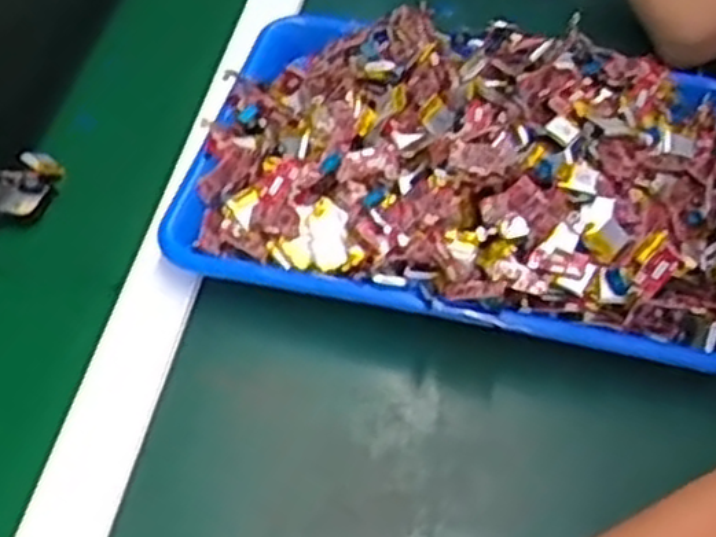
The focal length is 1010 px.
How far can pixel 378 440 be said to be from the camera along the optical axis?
19.87 inches

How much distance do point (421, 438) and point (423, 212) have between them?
0.119 meters

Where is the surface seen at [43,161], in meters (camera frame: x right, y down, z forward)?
(-0.195, -0.066, 0.626)

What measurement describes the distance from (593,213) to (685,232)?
52 mm

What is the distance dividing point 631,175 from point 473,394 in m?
0.146

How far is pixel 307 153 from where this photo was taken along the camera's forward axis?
597 mm

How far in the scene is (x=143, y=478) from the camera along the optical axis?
0.474m

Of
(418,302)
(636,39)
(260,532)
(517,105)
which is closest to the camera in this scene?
(260,532)

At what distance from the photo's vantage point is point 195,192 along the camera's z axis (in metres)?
0.581

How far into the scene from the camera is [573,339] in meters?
0.519

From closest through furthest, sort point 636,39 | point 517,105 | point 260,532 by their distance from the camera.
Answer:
point 260,532
point 517,105
point 636,39

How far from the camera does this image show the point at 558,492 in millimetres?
491

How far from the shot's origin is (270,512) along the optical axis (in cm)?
47.4

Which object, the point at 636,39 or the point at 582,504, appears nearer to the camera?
the point at 582,504

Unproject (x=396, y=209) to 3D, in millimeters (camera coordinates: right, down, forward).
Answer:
(21, -33, 562)

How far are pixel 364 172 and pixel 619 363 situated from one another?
0.588 ft

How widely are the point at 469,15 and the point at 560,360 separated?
0.405 m

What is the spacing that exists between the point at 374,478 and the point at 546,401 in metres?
0.099

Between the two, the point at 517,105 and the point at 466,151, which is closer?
the point at 466,151

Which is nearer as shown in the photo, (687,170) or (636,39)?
(687,170)

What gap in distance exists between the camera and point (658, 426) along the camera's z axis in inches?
20.07

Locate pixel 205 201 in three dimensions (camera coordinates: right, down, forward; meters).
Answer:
(-0.088, -0.039, 0.583)

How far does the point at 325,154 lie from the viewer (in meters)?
0.588
